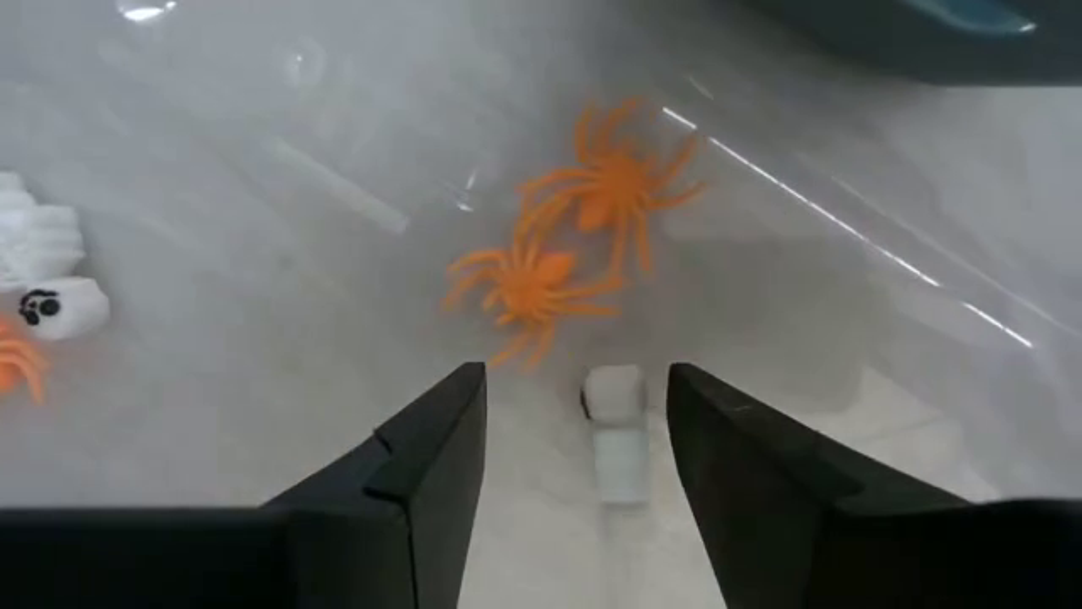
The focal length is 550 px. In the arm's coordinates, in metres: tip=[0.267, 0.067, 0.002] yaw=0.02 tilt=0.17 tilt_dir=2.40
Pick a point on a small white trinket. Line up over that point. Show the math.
Small white trinket: pixel (616, 430)
Where the gripper would land: (590, 384)
Gap right in the picture ≈ 0.005 m
Gap up in the picture ≈ -0.011 m
Picture right, in the arm's axes = (cos(yaw), sin(yaw)) = (cos(0.02), sin(0.02)) = (1.000, 0.020)
Picture up, in the arm's axes = (-sin(yaw), cos(yaw)) = (-0.020, 1.000)
Move = gap right · picture right + gap up · picture up = 0.005 · (1.000, 0.020) + (-0.011) · (-0.020, 1.000) = (0.005, -0.011) m
Goal = tip + move = (0.267, 0.067) + (0.005, -0.011) = (0.272, 0.056) m
Length of the move = √(0.005² + (-0.011)²) = 0.012 m
Already lined up (within 0.02 m)? 0.012 < 0.02, so yes
